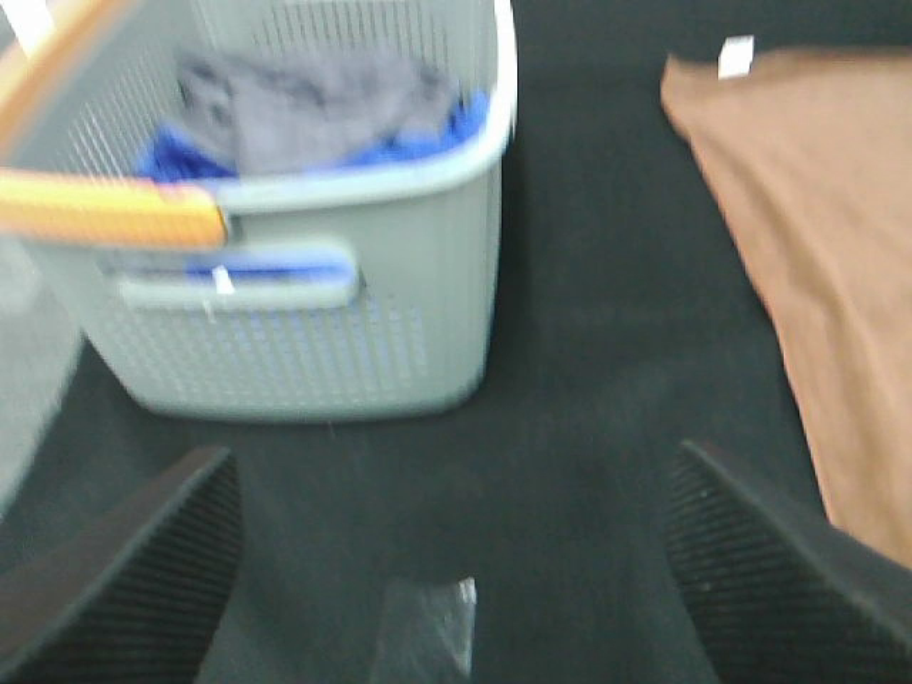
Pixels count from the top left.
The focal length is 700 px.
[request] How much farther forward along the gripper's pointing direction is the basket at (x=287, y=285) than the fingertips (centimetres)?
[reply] Estimated 21.2 centimetres.
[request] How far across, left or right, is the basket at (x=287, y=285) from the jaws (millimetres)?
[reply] 75 millimetres left or so.
